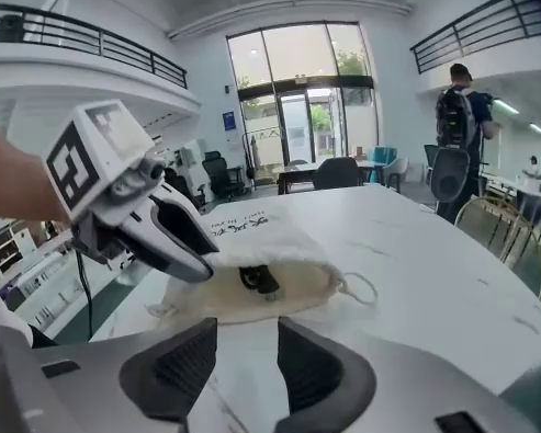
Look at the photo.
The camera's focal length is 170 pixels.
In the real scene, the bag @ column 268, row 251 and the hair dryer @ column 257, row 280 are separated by 3.9 centimeters, point to point.
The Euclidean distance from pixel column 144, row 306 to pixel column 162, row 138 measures 527.0 centimeters.
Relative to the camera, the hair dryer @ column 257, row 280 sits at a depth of 20.0 centimeters.
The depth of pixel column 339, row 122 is 403.3 centimeters.
